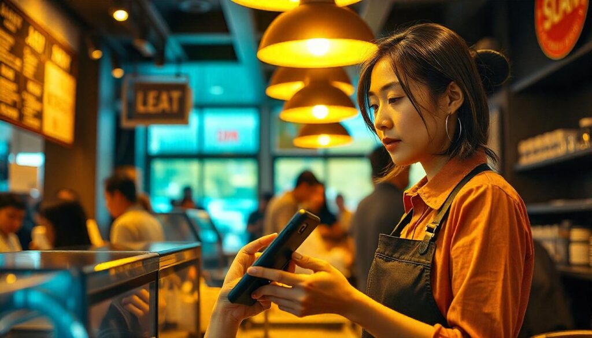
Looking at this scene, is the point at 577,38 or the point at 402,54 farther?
the point at 577,38

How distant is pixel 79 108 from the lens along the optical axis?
6.11m

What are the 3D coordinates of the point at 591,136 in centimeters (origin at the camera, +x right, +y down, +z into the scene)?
(181, -20, 347)

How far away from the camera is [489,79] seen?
5.23 ft

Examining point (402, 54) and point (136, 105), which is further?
point (136, 105)

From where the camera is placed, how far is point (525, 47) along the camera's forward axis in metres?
4.75

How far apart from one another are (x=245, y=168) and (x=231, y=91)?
200cm

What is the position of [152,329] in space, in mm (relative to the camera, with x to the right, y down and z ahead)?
(-381, 428, 1511)

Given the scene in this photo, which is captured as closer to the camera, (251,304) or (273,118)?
(251,304)

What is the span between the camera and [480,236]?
3.53ft

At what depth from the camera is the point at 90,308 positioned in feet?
3.12

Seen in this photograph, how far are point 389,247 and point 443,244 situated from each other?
0.20 metres

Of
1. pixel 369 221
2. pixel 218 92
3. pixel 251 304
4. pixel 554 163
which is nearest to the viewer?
pixel 251 304

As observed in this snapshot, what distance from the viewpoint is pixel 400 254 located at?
4.23ft

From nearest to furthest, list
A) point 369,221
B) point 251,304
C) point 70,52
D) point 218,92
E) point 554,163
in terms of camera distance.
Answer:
point 251,304 < point 369,221 < point 554,163 < point 70,52 < point 218,92

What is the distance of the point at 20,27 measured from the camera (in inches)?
164

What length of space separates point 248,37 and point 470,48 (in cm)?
497

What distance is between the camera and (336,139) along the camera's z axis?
12.4 feet

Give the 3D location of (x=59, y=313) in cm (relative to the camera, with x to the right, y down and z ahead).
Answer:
(-37, 23, 89)

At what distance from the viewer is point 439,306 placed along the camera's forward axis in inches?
45.6

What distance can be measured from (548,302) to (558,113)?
7.15ft

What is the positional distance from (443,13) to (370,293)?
5.52 meters

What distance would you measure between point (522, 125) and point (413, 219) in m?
3.71
